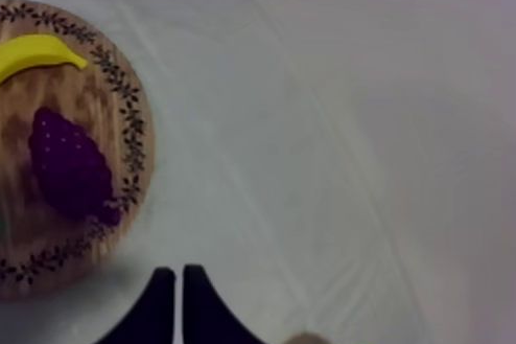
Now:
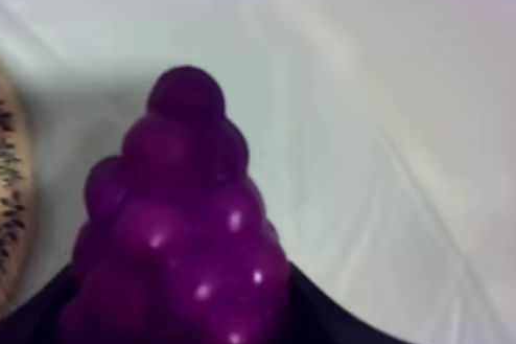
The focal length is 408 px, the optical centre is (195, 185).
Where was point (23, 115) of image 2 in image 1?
[150, 124]
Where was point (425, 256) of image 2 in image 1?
[396, 313]
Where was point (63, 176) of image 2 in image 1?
[166, 177]
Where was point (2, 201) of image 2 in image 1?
[124, 180]
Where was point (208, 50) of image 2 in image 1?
[273, 123]
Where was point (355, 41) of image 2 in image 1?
[370, 140]
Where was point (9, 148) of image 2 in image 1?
[138, 145]
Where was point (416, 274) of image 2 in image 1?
[388, 325]
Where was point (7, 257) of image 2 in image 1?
[116, 220]
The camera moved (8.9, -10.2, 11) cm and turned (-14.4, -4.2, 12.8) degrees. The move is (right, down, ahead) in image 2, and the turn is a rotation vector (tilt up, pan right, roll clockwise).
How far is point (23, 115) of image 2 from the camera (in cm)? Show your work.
In image 1: (150, 124)
Lens distortion: too large to triangulate
Depth: about 27.9 cm
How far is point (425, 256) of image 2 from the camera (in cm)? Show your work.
In image 1: (396, 313)
Lens distortion: too large to triangulate
Depth: about 42.3 cm
